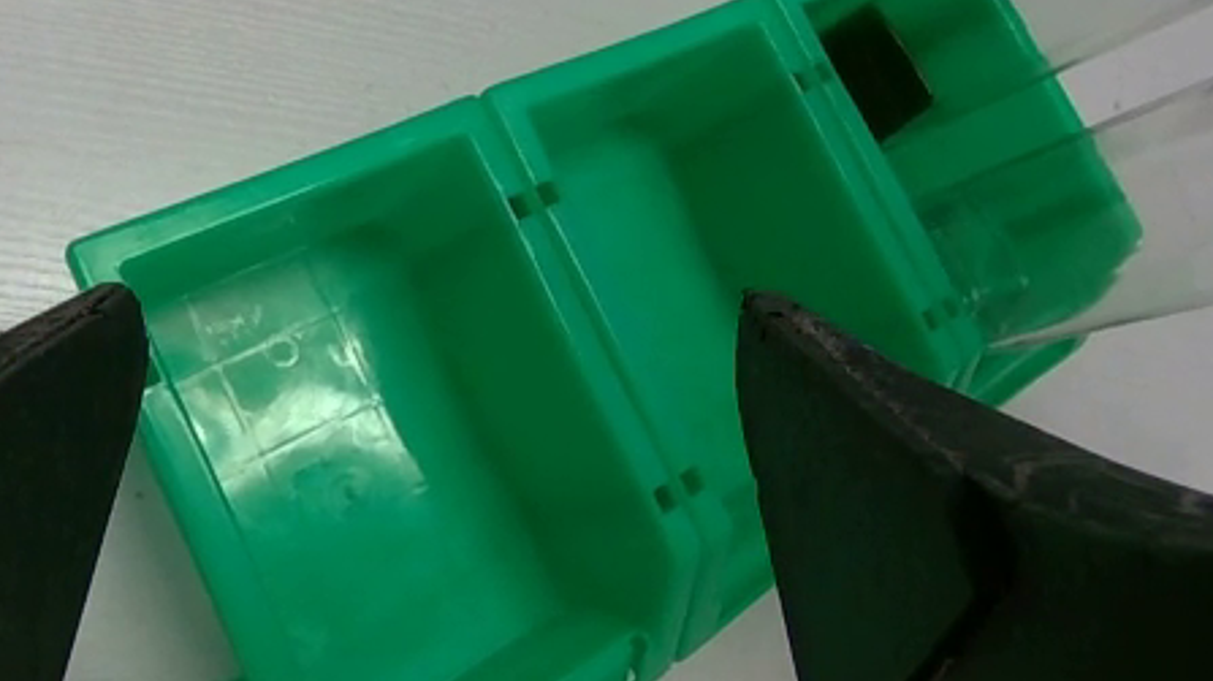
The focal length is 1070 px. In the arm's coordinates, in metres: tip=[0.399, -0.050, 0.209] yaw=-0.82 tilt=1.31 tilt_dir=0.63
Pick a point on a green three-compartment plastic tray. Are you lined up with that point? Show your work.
Green three-compartment plastic tray: at (443, 427)
Spot straight below the gripper: (182, 483)
Gap right in the picture ~ 0.081 m
Gap up in the picture ~ 0.023 m
Picture right, in the arm's axes = (cos(yaw), sin(yaw)) = (cos(-0.82), sin(-0.82)) = (0.682, -0.731)
Picture up, in the arm's axes = (-sin(yaw), cos(yaw)) = (0.731, 0.682)
Move = gap right * picture right + gap up * picture up = 0.081 * (0.682, -0.731) + 0.023 * (0.731, 0.682) = (0.072, -0.044) m
Target = tip + move = (0.399, -0.050) + (0.072, -0.044) = (0.471, -0.094) m
Length of the move = sqrt(0.072**2 + (-0.044)**2) = 0.084 m
Lined up (within 0.02 m)? 0.084 >= 0.02, so no
